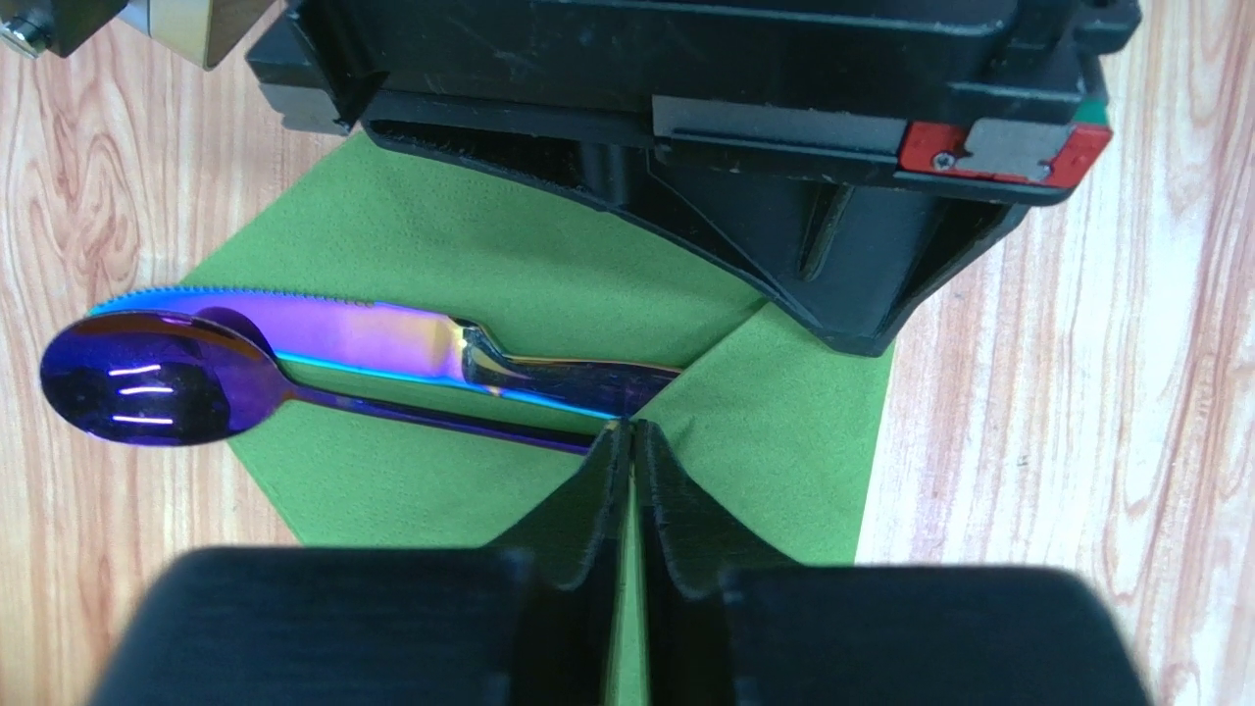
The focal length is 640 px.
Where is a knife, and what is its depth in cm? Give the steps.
Location: (376, 339)
Edges: (124, 295), (660, 390)
Apparent size = √((660 - 124)² + (390 - 295)²) = 544 px
Real size ≈ 15.4 cm
Depth = focal length · real size / apparent size = 640 · 15.4 / 544 = 18.1 cm
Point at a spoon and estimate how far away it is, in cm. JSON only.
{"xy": [159, 378], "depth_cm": 15.8}
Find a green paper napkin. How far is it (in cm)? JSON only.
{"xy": [398, 228], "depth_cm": 17.2}
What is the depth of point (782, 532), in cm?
16.9
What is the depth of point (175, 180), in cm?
17.7
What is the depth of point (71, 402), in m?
0.158
